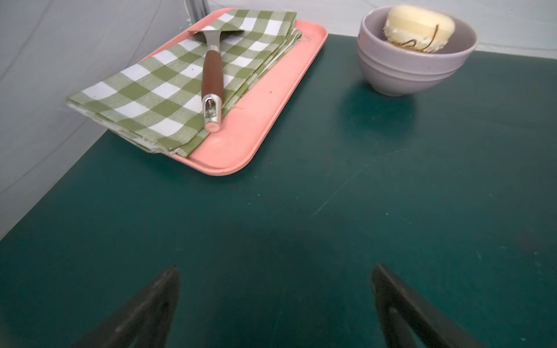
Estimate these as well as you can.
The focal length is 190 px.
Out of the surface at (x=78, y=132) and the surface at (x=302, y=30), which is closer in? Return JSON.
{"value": "surface at (x=78, y=132)"}
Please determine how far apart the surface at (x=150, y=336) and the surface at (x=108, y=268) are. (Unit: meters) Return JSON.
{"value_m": 0.104}
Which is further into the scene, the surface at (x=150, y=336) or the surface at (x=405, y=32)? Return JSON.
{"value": "surface at (x=405, y=32)"}
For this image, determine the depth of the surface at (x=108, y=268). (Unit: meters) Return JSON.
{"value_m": 0.147}
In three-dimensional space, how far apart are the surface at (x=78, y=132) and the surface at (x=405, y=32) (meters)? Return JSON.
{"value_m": 0.393}
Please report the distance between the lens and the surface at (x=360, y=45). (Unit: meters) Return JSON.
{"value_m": 0.219}
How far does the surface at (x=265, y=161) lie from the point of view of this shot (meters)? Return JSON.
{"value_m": 0.196}
